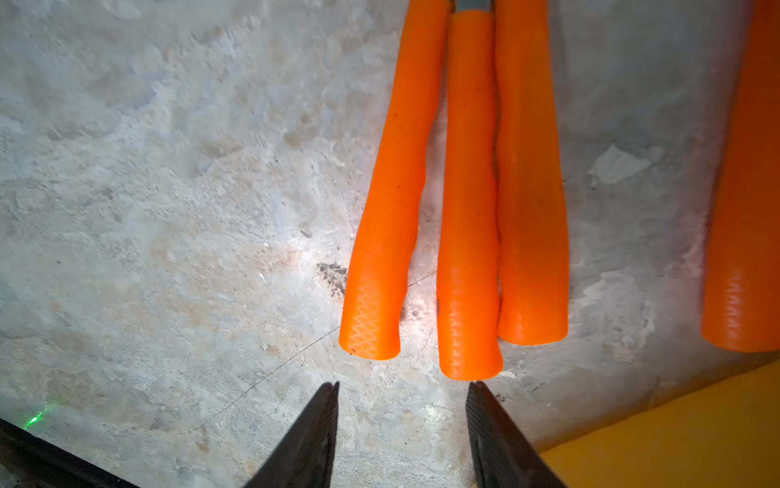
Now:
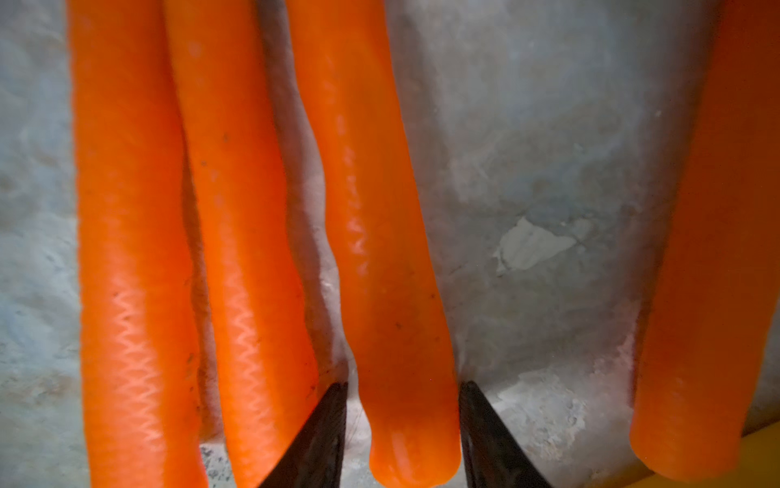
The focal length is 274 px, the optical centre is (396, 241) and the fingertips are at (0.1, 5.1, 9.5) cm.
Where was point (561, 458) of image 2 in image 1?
[632, 360]
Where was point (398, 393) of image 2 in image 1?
[535, 254]
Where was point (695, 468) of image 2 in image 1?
[752, 341]
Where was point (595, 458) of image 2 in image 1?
[663, 363]
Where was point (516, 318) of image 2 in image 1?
[602, 223]
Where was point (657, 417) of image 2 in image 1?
[722, 299]
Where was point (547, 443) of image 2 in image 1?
[620, 343]
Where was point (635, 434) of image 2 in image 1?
[704, 321]
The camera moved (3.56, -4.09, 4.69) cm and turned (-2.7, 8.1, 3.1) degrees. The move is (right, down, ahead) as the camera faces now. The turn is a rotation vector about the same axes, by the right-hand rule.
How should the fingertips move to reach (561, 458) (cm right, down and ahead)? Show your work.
Match in image 1: (632, 360)
Lens distortion: small
Corrected for the turn = (632, 360) rotated by (2.7, -8.1, -3.1) degrees = (573, 324)
Parallax in y = 324 − 458 = -134 px
Pixels from centre = 324 − 241 = 83 px
Depth = (focal length × move down − pixels from centre × move ahead) ÷ parallax = (274 × (-4.09) − 83 × 4.69) ÷ (-134) = (-1120.66 − 389.27) ÷ (-134) = -1509.93 ÷ (-134) = 11.3 cm
Right of the camera ≈ 6.8 cm
Down from the camera ≈ 8.4 cm
Offset = (right, down, depth) − fingertips = (6.8, 8.4, 11.3) − (0.1, 5.1, 9.5) = (6.7, 3.3, 1.8) cm
Between the fingers? no
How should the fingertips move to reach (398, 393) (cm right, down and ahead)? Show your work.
Match in image 1: (535, 254)
Lens distortion: small
Corrected for the turn = (535, 254) rotated by (2.7, -8.1, -3.1) degrees = (489, 235)
Parallax in y = 235 − 393 = -158 px
Pixels from centre = 235 − 241 = -6 px
Depth = (focal length × move down − pixels from centre × move ahead) ÷ parallax = (274 × (-4.09) − (-6) × 4.69) ÷ (-158) = (-1120.66 − (-28.14)) ÷ (-158) = -1092.52 ÷ (-158) = 6.9 cm
Right of the camera ≈ 0.0 cm
Down from the camera ≈ 3.6 cm
Offset = (right, down, depth) − fingertips = (0.0, 3.6, 6.9) − (0.1, 5.1, 9.5) = (-0.1, -1.5, -2.6) cm
Between the fingers? no
